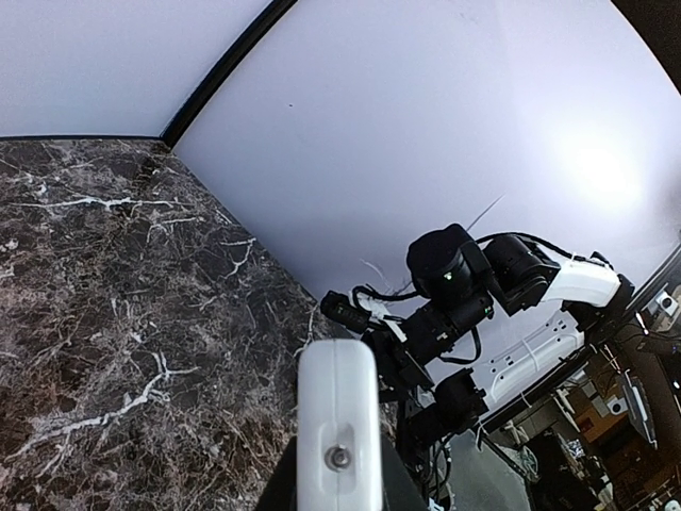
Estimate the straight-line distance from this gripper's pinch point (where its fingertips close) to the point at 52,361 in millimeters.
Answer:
280

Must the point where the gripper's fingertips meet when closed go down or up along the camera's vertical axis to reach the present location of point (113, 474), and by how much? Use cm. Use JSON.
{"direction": "down", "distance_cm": 11.4}

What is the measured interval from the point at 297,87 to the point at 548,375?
2.771 feet

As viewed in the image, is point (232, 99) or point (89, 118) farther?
point (232, 99)

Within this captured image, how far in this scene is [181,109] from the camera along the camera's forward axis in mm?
715

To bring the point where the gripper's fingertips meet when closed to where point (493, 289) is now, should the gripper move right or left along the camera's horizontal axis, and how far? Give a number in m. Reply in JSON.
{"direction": "right", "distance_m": 0.166}

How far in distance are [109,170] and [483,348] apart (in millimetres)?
801

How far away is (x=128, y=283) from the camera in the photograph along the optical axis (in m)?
0.370

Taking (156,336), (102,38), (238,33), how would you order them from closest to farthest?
(156,336) < (102,38) < (238,33)

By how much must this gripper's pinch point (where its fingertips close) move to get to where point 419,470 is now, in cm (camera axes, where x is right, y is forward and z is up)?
(13.7, 40.7, -28.2)

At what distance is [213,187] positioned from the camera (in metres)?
0.774

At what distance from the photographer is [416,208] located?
70.0 cm

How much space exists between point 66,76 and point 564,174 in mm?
883

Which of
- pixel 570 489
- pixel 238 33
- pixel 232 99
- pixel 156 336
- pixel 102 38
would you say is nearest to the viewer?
pixel 156 336

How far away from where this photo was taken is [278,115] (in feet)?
2.331

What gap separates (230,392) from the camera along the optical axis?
377 millimetres

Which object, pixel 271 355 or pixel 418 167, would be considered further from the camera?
pixel 418 167

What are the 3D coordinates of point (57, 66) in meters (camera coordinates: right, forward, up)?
(-0.372, 0.351, 0.258)

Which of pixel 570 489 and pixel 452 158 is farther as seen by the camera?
pixel 570 489

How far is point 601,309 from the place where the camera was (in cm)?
44.4

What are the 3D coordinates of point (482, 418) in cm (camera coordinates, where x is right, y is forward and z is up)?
(37.0, 78.5, -39.6)

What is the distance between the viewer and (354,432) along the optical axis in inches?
2.55

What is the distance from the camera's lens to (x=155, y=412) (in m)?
0.287

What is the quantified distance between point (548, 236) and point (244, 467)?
0.679 metres

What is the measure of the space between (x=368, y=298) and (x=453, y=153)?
0.405 metres

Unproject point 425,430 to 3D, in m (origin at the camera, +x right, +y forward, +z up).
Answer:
(0.157, 0.554, -0.291)

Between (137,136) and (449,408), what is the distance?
30.48 inches
